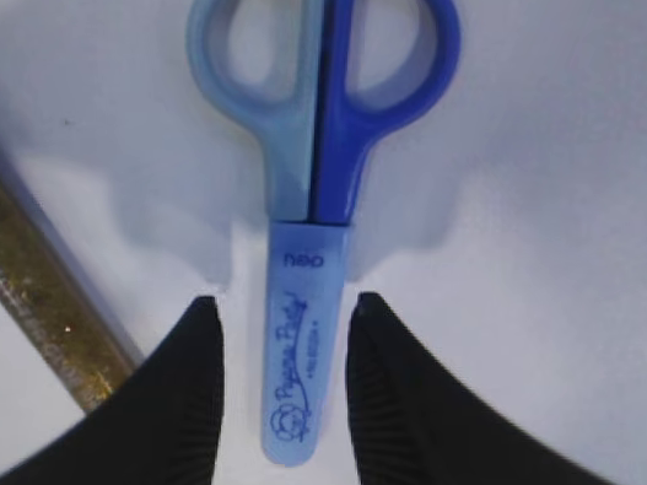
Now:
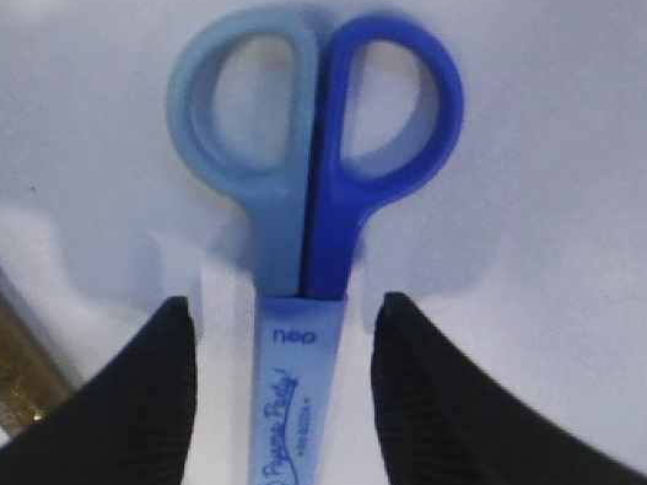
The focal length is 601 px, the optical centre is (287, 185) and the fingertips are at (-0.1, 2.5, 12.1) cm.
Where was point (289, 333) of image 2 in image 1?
[298, 257]
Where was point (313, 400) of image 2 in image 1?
[322, 323]
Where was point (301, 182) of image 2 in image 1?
[309, 111]
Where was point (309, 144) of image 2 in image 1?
[317, 76]
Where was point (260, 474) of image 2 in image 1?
[273, 397]
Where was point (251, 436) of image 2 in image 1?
[264, 359]
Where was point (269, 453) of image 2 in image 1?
[281, 376]
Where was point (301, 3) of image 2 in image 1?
out of view
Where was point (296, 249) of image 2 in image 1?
[305, 176]
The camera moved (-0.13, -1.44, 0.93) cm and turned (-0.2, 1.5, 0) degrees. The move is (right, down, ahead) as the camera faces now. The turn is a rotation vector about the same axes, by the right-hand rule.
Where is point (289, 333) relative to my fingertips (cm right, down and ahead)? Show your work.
Match in image 1: (298, 257)
Lens distortion: small
Without the rotation = (298, 257) rotated by (0.2, -1.5, 0) degrees = (282, 255)
Shift in y = 255 - 333 = -78 px
Pixels from centre = 255 - 185 = 70 px
Depth = (focal length · move down - pixels from centre · move ahead) / shift = (601 · (-1.44) - 70 · 0.93) / (-78) = (-865.44 - 65.1) / (-78) = -930.54 / (-78) = 11.9 cm
Right of the camera = (x - centre x) · depth / focal length = (289 - 287) · 11.9 / 601 = 0.0 cm
Down from the camera = (y - centre y) · depth / focal length = (333 - 185) · 11.9 / 601 = 2.9 cm
Offset = (right, down, depth) - fingertips = (0.0, 2.9, 11.9) - (-0.1, 2.5, 12.1) = (0.1, 0.4, -0.2) cm
Is that point where the fingertips would close? yes
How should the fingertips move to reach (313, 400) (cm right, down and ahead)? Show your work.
Match in image 1: (322, 323)
Lens distortion: small
Without the rotation = (322, 323) rotated by (0.2, -1.5, 0) degrees = (306, 321)
Shift in y = 321 - 400 = -79 px
Pixels from centre = 321 - 185 = 136 px
Depth = (focal length · move down - pixels from centre · move ahead) / shift = (601 · (-1.44) - 136 · 0.93) / (-79) = (-865.44 - 126.48) / (-79) = -991.92 / (-79) = 12.6 cm
Right of the camera = (x - centre x) · depth / focal length = (313 - 287) · 12.6 / 601 = 0.5 cm
Down from the camera = (y - centre y) · depth / focal length = (400 - 185) · 12.6 / 601 = 4.5 cm
Offset = (right, down, depth) - fingertips = (0.5, 4.5, 12.6) - (-0.1, 2.5, 12.1) = (0.6, 2.0, 0.5) cm
Is that point where the fingertips would close? no
